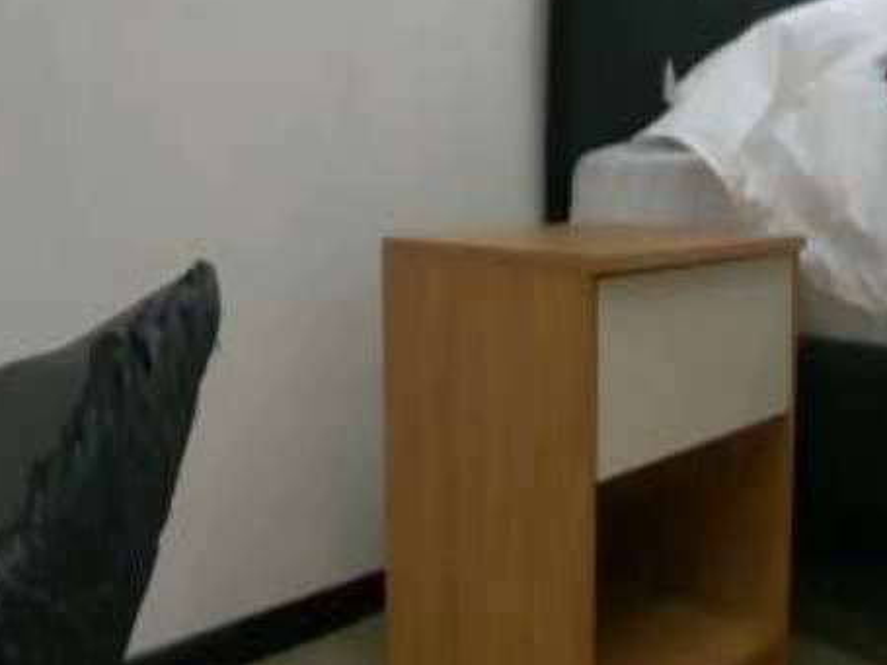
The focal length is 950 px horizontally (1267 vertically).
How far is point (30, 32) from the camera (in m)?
1.002
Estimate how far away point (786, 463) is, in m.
1.127
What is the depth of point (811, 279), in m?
1.147
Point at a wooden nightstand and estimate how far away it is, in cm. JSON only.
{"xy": [587, 381], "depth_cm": 86.2}
